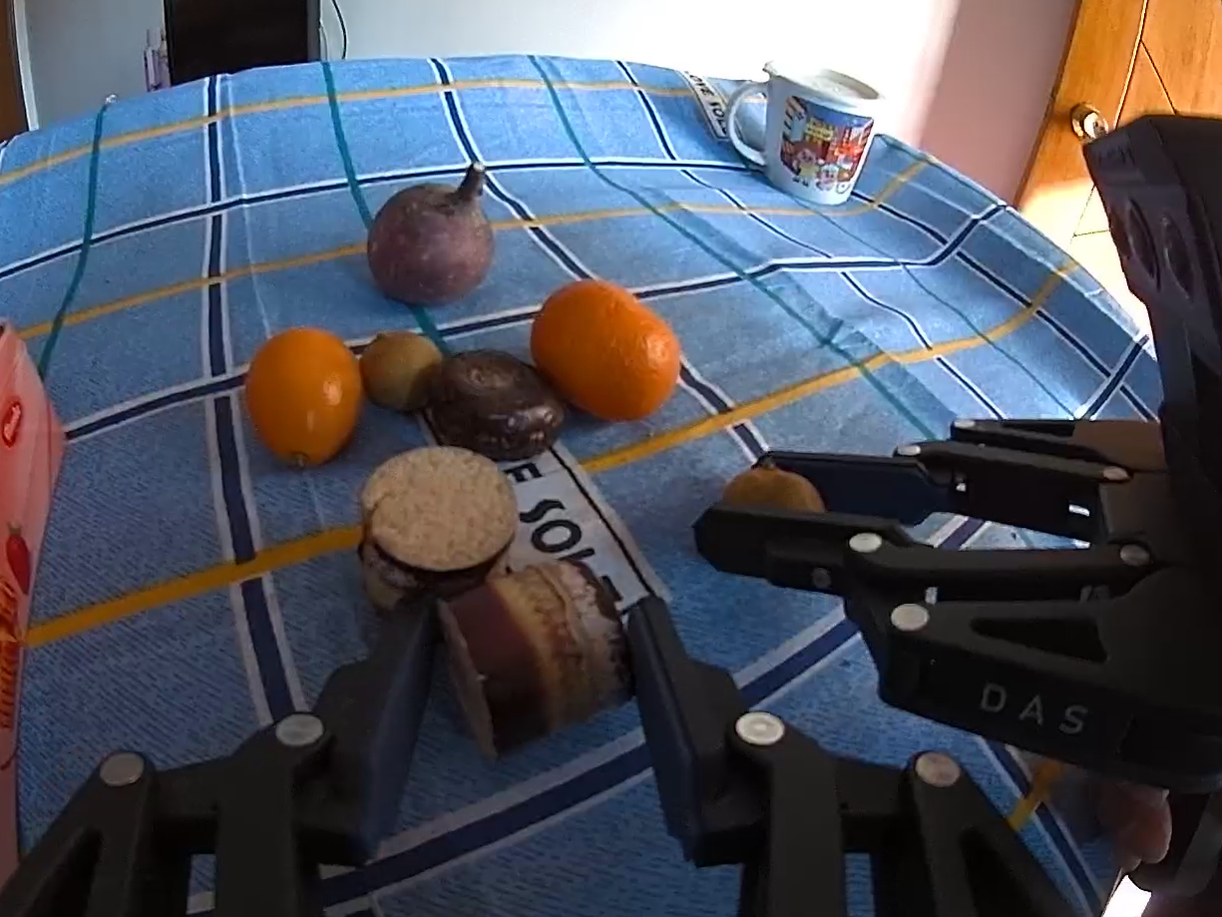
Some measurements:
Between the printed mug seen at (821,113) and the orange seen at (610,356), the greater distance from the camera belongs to the printed mug.
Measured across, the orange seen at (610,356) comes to 46mm.
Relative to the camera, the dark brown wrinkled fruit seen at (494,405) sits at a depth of 162mm.
